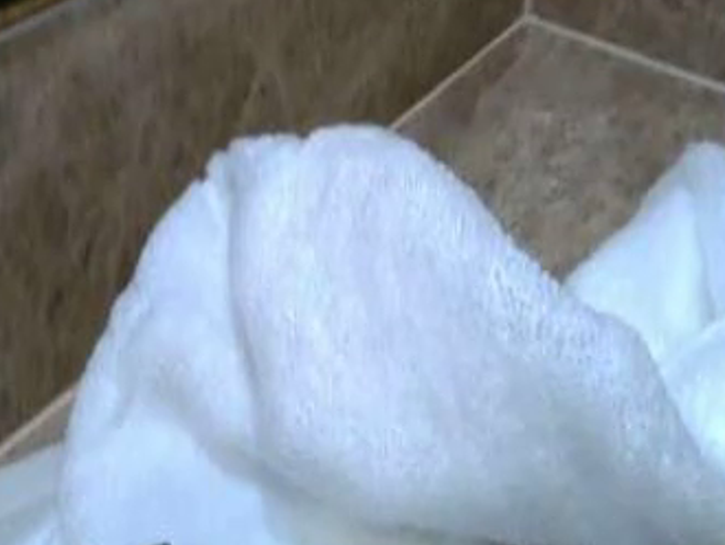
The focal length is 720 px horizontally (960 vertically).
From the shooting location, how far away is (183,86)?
30.4cm

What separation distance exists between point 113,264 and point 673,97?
35.0 centimetres

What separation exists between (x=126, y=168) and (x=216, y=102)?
0.05m

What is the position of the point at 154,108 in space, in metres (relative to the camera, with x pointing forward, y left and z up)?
(0.295, 0.088, 0.051)

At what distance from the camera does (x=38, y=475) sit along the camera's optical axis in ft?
0.86

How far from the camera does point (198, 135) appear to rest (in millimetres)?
318

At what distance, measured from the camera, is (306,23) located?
1.164 ft

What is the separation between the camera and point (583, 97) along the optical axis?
18.46 inches

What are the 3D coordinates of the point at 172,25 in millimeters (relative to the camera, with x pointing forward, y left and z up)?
(291, 79, 75)

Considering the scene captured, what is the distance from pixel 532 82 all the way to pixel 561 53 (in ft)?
0.13

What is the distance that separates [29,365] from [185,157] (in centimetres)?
9.4

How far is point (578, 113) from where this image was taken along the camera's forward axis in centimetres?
45.7

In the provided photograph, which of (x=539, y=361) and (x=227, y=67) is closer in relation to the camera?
(x=539, y=361)

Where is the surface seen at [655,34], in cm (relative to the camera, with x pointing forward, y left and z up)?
(48.4, -18.6, 11.4)

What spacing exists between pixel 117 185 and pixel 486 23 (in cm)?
29.2

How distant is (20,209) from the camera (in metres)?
0.26

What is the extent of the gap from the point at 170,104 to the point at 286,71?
0.234 feet

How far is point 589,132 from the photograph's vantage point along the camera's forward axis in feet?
1.46

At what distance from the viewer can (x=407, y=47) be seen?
0.43 metres
